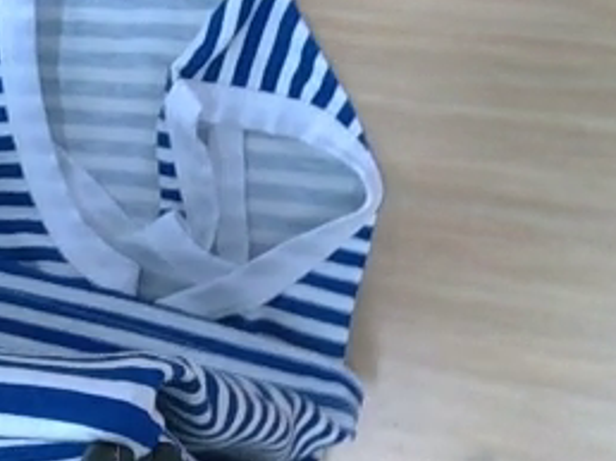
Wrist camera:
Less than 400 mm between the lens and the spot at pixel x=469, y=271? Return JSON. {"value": true}
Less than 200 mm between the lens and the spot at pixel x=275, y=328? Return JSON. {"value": false}
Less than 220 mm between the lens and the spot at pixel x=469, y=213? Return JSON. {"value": false}
